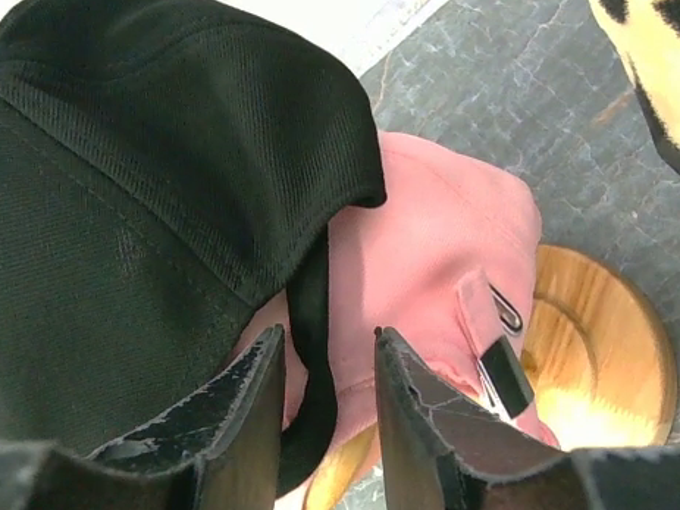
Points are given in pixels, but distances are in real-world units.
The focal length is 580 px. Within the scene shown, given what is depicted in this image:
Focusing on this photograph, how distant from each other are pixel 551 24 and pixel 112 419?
0.364m

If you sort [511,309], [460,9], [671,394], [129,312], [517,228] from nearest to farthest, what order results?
[129,312] → [511,309] → [517,228] → [671,394] → [460,9]

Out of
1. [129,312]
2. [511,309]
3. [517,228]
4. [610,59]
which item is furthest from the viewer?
[610,59]

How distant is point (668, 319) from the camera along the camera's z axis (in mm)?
293

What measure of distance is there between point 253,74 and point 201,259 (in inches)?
2.33

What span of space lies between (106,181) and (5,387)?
2.65 inches

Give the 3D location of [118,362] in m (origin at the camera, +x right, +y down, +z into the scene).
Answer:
(-0.057, 0.028, 0.145)

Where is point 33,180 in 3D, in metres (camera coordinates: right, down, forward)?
(-0.084, -0.020, 0.157)

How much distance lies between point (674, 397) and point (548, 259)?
9.6 cm

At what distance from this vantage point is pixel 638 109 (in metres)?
0.329

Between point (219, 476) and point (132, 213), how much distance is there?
10.1 centimetres

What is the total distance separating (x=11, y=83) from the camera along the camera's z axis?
6.33 inches

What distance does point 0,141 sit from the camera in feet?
0.524

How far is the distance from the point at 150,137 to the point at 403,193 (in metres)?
0.076

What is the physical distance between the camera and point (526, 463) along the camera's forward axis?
66mm

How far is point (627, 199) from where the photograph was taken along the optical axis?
1.057 ft

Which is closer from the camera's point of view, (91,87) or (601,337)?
(91,87)

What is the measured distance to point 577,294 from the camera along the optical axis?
31.0cm

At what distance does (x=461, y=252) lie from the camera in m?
0.176

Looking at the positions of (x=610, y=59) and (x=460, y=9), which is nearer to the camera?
(x=610, y=59)

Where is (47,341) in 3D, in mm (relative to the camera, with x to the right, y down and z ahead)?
(-80, 24, 155)

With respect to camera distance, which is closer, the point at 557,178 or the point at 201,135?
the point at 201,135

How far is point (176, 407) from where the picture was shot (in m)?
0.092
